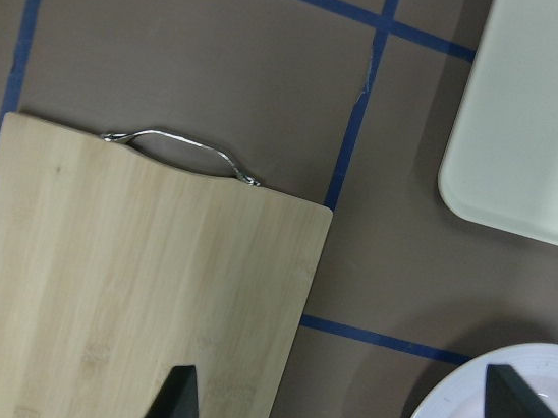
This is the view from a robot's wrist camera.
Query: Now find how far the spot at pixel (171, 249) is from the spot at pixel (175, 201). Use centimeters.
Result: They're about 3.8 centimeters apart.
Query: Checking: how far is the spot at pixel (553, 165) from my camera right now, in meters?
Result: Estimated at 0.394 meters.
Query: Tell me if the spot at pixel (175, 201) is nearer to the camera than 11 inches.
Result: No
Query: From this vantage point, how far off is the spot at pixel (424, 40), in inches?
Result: The depth is 14.9 inches.
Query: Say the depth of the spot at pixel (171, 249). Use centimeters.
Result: Approximately 37.4 centimeters.
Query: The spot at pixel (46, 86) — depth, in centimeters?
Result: The depth is 36.3 centimeters.
